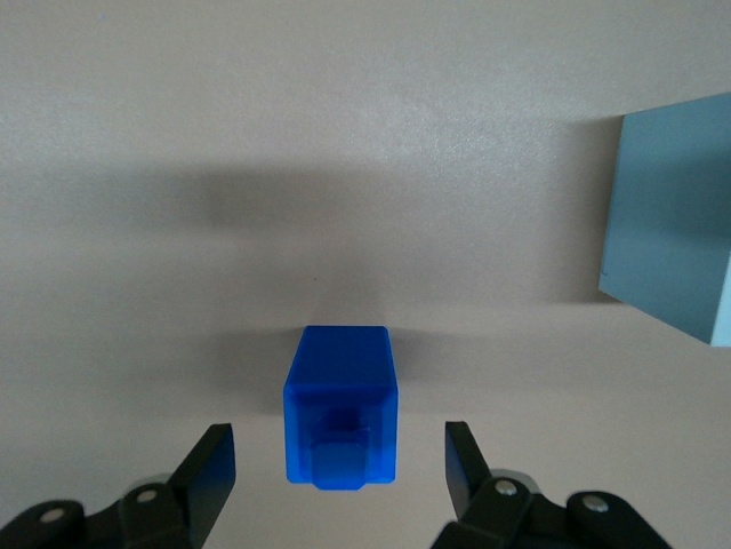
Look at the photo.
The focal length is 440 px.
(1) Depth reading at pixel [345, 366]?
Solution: ~0.192 meters
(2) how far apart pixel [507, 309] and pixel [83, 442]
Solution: ~0.253 meters
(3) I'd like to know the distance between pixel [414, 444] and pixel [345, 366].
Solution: ~0.096 meters
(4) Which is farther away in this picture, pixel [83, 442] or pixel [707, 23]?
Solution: pixel [83, 442]
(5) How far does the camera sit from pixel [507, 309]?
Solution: ~0.239 meters
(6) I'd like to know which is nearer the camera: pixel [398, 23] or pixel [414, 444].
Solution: pixel [398, 23]
